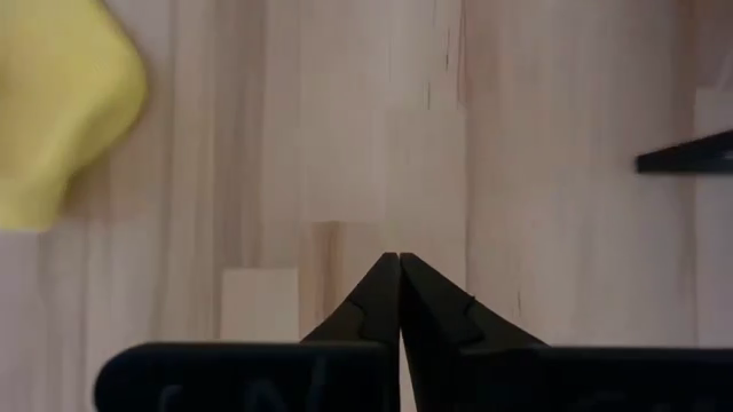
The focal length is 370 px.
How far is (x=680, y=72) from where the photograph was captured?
22.0cm

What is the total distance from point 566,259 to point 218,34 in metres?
0.234

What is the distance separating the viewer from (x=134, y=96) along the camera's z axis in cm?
18.6

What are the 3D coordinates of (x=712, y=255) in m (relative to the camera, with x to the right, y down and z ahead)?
(0.205, 0.027, 0.219)

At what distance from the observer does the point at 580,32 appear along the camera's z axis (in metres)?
0.216

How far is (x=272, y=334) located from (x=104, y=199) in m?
0.116

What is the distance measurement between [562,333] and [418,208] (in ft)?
0.364

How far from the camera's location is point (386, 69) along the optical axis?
20.9 cm

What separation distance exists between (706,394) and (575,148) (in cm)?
20.6

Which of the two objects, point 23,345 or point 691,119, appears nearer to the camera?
point 23,345

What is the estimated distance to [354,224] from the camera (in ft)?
0.676

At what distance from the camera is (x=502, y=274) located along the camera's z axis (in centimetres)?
21.1

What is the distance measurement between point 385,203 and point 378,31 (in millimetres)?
97

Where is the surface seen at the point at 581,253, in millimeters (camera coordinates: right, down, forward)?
(123, 25, 214)

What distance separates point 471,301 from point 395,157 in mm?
142

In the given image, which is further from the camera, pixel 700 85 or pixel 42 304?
pixel 700 85

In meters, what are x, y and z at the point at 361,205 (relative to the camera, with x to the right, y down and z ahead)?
(-0.004, -0.003, 0.206)

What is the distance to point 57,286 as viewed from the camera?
196 mm

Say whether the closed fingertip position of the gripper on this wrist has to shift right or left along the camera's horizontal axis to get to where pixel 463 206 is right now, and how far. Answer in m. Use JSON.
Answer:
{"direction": "right", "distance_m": 0.043}

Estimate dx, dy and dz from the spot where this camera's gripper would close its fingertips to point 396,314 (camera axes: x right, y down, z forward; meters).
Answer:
(-0.005, 0.000, -0.040)

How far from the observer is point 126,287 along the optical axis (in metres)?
0.198

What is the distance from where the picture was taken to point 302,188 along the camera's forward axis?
0.205 m

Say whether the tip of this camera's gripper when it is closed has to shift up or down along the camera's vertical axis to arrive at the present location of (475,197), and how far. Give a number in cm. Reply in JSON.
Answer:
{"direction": "up", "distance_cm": 2.6}

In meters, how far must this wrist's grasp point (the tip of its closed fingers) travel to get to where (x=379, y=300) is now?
0.036
